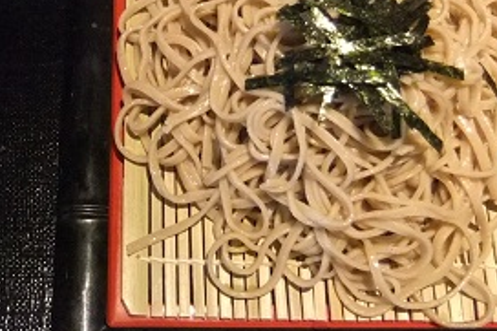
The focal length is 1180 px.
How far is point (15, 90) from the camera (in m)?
0.52
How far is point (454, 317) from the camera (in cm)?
46.5
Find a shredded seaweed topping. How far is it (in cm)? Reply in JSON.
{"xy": [359, 44], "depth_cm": 47.8}
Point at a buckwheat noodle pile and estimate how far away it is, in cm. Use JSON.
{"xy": [327, 152], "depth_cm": 48.9}
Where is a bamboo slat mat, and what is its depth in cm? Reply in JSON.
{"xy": [181, 255], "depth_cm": 47.6}
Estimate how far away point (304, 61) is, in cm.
48.5
